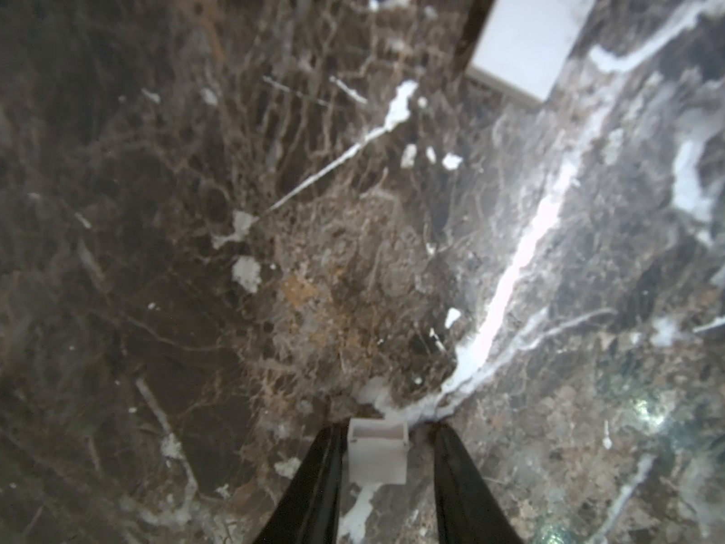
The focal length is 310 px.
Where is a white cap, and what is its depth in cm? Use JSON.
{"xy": [378, 453], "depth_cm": 9.6}
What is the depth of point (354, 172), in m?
0.076
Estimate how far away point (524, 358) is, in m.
0.089
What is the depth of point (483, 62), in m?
0.064
